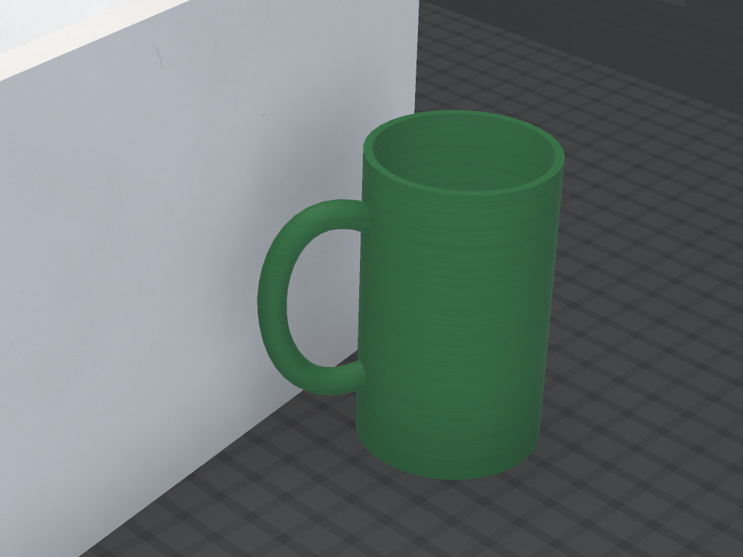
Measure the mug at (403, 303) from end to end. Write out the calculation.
Actual size ≈ 12.3 cm
Edge pixels: (389, 464), (421, 112)
Apparent size = √((421 − 389)² + (464 − 112)²) = 353 px
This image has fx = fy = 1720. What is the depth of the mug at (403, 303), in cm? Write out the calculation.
Depth = focal length × actual size / apparent size = 1720 × 12.3 / 353 = 59.9 cm
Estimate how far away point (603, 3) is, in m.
0.98
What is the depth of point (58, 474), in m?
0.53
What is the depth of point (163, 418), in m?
0.57
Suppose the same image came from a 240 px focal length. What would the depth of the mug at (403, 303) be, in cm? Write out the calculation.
Depth = focal length × actual size / apparent size = 240 × 12.3 / 353 = 8.4 cm
